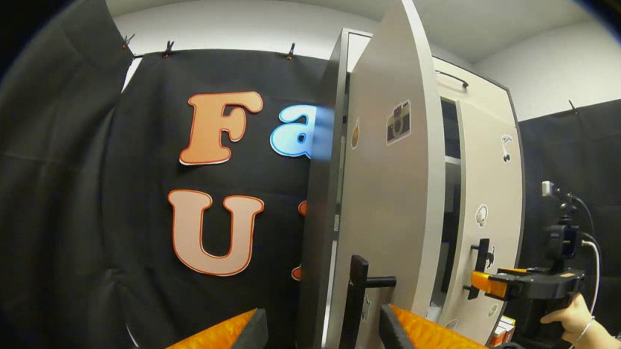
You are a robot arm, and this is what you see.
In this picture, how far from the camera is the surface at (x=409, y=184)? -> Approx. 161 mm
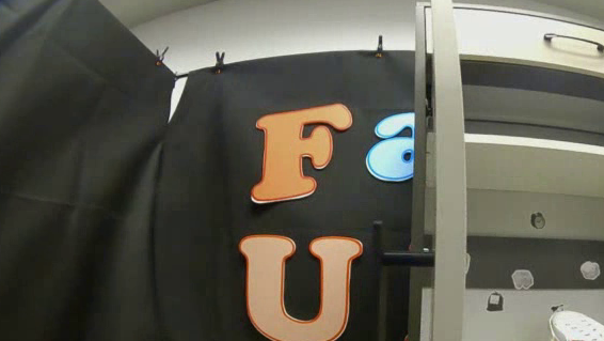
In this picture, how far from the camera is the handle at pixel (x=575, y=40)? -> Approx. 419 mm
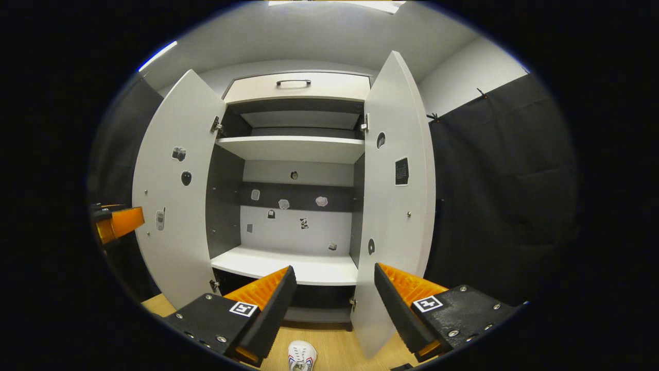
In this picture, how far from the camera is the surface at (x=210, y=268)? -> Approx. 331 mm
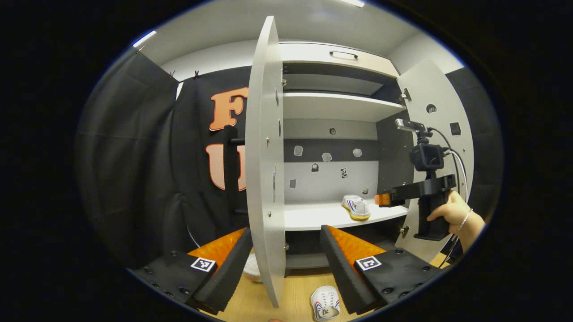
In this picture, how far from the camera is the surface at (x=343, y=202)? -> Approx. 537 mm
